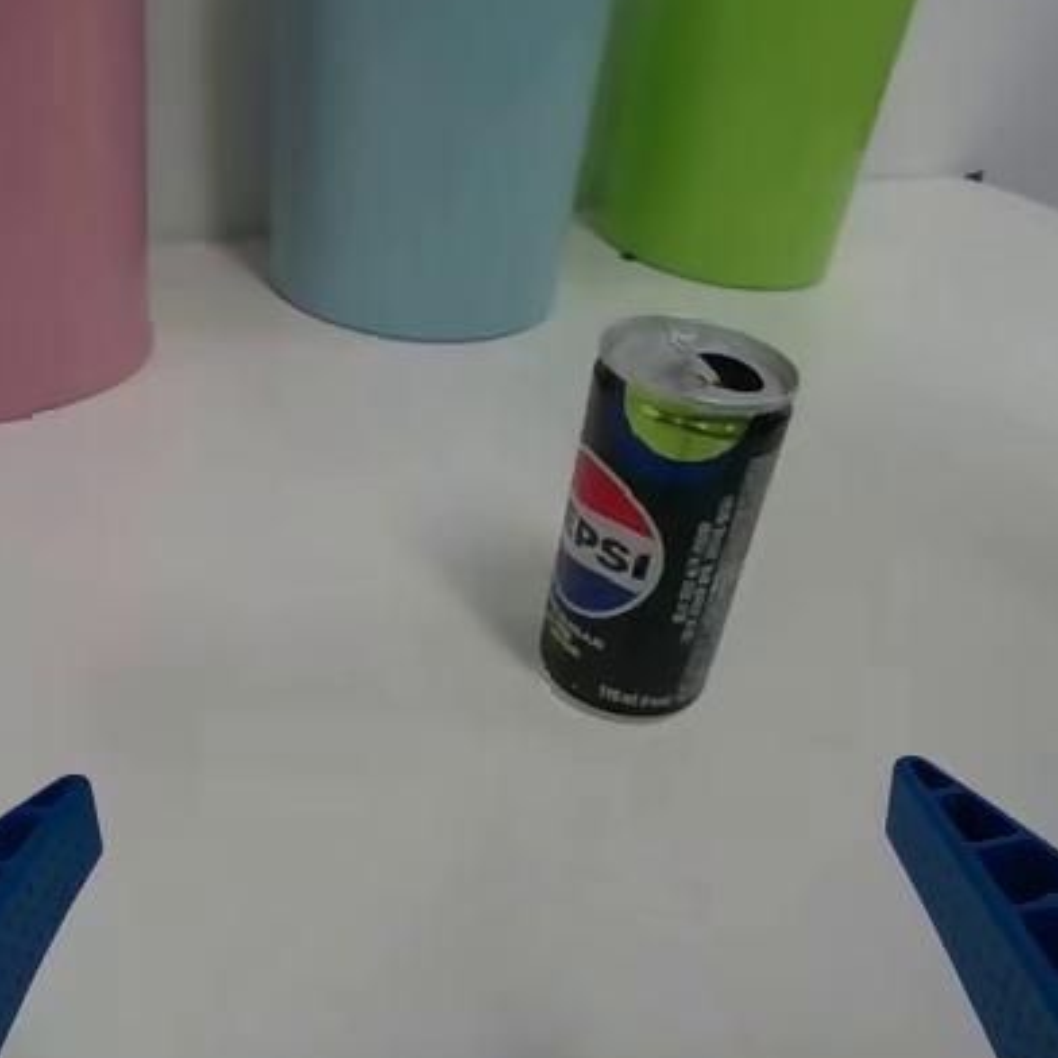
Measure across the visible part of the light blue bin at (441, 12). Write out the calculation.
Actual span ≈ 14.3 cm
Edge pixels: (275, 40), (589, 92)
Apparent span = sqrt((589 - 275)^2 + (92 - 40)^2) = 318 px
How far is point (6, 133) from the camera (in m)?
0.349
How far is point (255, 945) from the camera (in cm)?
22.9
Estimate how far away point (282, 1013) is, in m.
0.216
